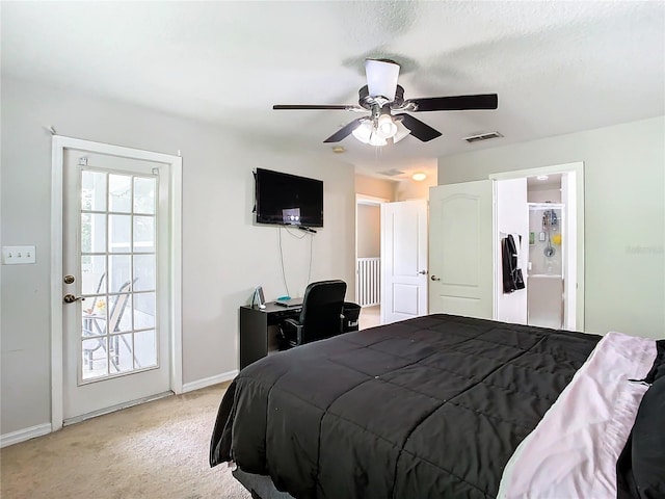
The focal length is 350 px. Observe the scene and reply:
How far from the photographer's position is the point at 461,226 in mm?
4016

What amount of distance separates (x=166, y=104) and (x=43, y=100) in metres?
0.79

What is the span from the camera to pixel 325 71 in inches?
88.4

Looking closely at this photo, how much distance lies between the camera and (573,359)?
1.63m

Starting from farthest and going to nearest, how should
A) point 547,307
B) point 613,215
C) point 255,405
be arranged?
point 547,307 > point 613,215 > point 255,405

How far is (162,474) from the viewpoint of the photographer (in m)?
1.95

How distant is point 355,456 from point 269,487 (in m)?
0.72

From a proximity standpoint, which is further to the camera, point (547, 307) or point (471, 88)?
point (547, 307)

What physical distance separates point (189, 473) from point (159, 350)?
1.36m

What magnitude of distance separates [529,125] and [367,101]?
2.02m

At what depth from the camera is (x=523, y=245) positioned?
15.2 feet

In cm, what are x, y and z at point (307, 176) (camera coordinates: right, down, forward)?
(-30, -86, 413)

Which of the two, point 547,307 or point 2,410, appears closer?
point 2,410

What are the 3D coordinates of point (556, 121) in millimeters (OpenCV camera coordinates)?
(2005, -1149, 3145)

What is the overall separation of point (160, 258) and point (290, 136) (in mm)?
1717

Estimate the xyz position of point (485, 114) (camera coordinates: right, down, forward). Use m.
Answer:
(1.32, -1.16, 3.02)

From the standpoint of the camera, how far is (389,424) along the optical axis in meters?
1.08

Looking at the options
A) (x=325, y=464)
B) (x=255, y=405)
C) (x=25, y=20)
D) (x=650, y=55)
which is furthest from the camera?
(x=650, y=55)

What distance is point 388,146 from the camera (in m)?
3.89

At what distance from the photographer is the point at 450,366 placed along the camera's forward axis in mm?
1540

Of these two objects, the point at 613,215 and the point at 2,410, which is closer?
the point at 2,410

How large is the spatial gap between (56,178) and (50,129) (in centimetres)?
34

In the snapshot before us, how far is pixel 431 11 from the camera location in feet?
5.54
